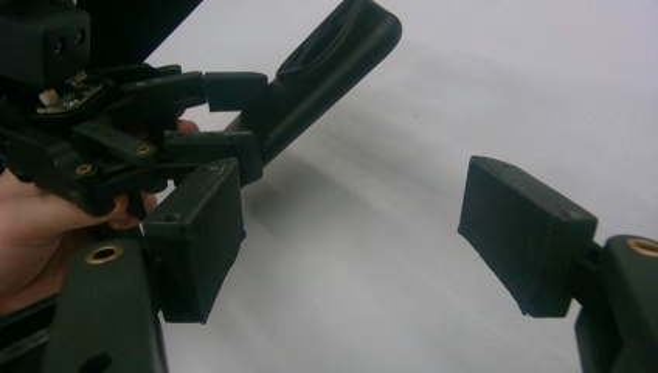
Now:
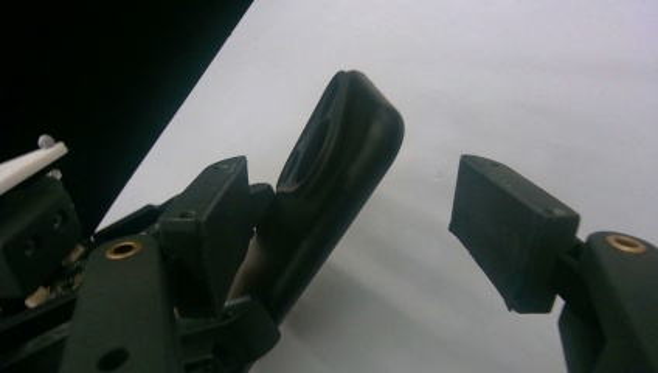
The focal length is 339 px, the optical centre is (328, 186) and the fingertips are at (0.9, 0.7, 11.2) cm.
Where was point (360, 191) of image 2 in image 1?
[357, 72]
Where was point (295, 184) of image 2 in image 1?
[299, 66]
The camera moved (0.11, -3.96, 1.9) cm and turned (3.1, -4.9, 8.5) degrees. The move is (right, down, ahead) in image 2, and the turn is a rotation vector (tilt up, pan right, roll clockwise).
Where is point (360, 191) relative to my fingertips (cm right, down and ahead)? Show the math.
In image 1: (357, 72)
Lens distortion: small
Without the rotation = (357, 72) rotated by (-3.1, 4.9, -8.5) degrees = (370, 86)
Shift in y = 86 - 191 = -105 px
Pixels from centre = 86 - 186 = -100 px
Depth = (focal length * move down - pixels from centre * move ahead) / shift = (339 * (-3.96) - (-100) * 1.9) / (-105) = (-1342.44 - (-190)) / (-105) = -1152.44 / (-105) = 11.0 cm
Right of the camera = (x - centre x) * depth / focal length = (360 - 328) * 11.0 / 339 = 1.0 cm
Down from the camera = (y - centre y) * depth / focal length = (191 - 186) * 11.0 / 339 = 0.2 cm
Offset = (right, down, depth) - fingertips = (1.0, 0.2, 11.0) - (0.9, 0.7, 11.2) = (0.1, -0.5, -0.2) cm
Would closing now pinch that exact spot? yes
